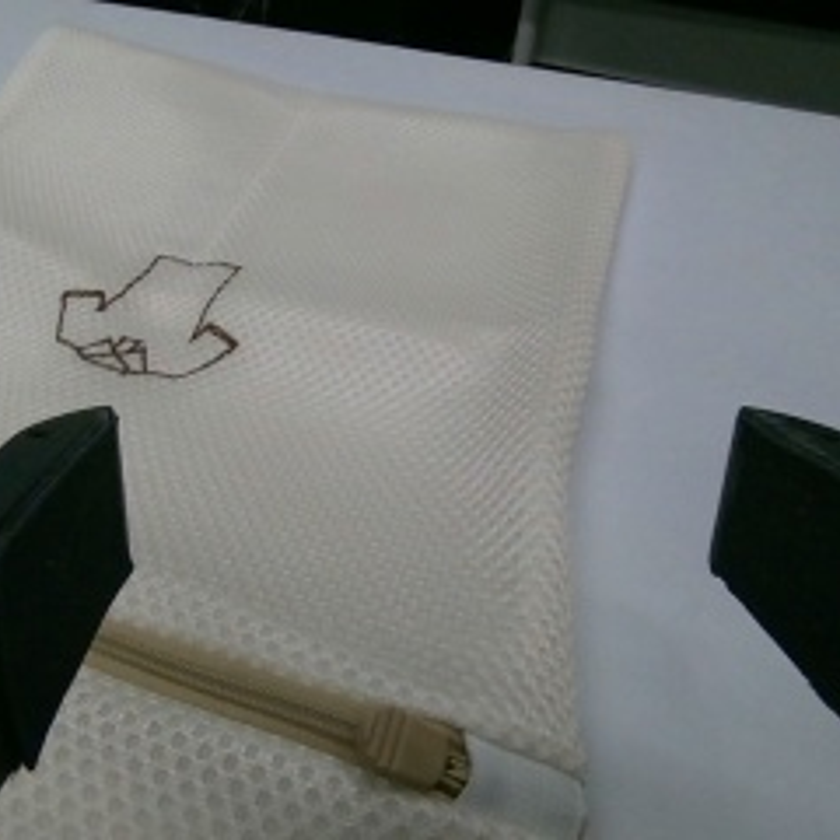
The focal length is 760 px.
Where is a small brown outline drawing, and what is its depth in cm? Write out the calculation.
Location: (145, 320)
Endpoints: (61, 311), (208, 318)
Span in pixels = √((208 − 61)² + (318 − 311)²) = 147 px
Physical span ≈ 4.9 cm
Depth = focal length × physical span / span in pixels = 760 × 4.9 / 147 = 25.3 cm
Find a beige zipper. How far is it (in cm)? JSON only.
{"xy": [278, 691], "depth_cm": 16.0}
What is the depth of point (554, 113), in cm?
37.3
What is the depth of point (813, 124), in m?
0.377
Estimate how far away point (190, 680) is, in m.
0.162
